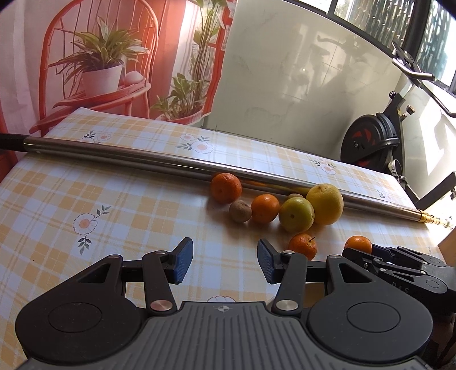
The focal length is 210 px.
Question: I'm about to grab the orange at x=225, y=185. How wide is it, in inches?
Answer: about 1.5 inches

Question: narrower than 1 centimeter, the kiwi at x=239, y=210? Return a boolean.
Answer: false

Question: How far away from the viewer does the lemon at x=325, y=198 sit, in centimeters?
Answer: about 25.3 centimeters

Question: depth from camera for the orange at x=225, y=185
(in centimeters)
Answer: about 25.6 centimeters

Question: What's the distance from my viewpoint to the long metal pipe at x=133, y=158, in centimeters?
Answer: about 27.0 centimeters

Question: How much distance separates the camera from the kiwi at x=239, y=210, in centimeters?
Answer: about 24.6 centimeters

